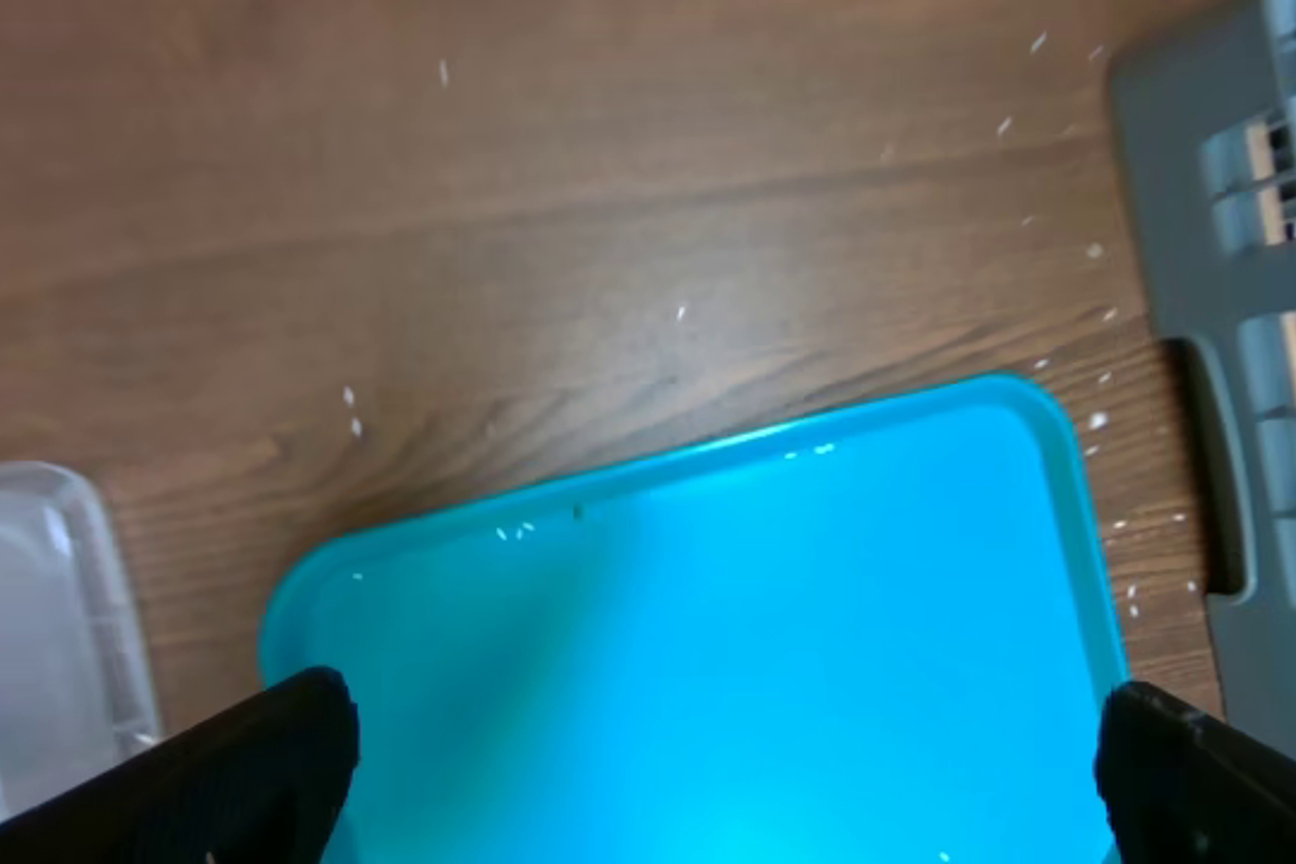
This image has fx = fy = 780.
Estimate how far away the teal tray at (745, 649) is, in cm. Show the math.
Real span: about 41.9 cm
Edge pixels: (264, 633), (1114, 617)
Apparent span = sqrt((1114 - 264)^2 + (633 - 617)^2) = 850 px
Distance = focal length * real span / apparent span = 780 * 41.9 / 850 = 38.4 cm
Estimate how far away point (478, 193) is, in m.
0.37
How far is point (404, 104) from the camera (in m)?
0.36
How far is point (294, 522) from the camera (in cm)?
34.5
